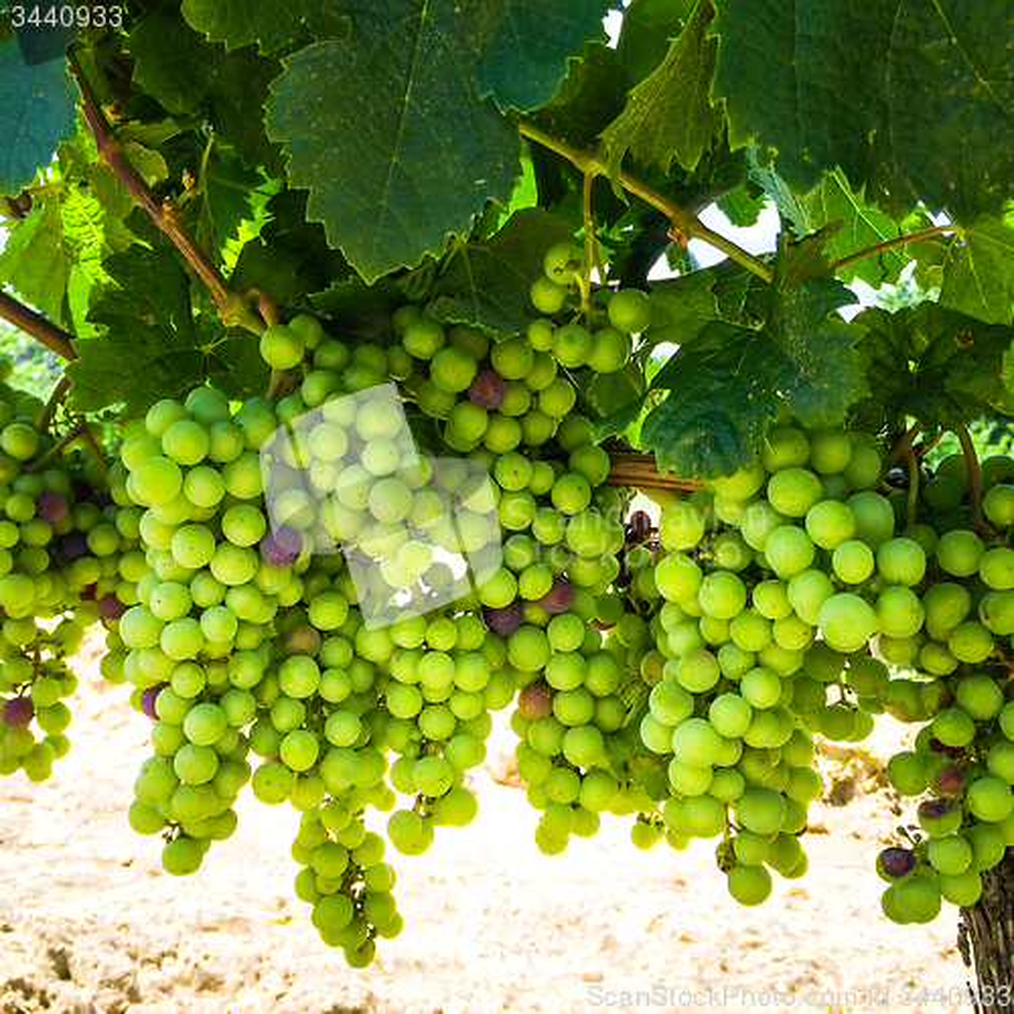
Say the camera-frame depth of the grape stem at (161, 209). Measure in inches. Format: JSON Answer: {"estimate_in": 20.3}
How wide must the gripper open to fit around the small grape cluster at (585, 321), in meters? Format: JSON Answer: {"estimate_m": 0.042}
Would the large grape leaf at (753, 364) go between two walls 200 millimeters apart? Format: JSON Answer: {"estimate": true}
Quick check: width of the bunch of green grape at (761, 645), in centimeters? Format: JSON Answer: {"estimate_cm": 7.9}
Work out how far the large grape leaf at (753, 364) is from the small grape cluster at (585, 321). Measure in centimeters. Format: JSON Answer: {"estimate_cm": 6.9}
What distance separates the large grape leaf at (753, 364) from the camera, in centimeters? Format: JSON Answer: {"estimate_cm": 46.4}
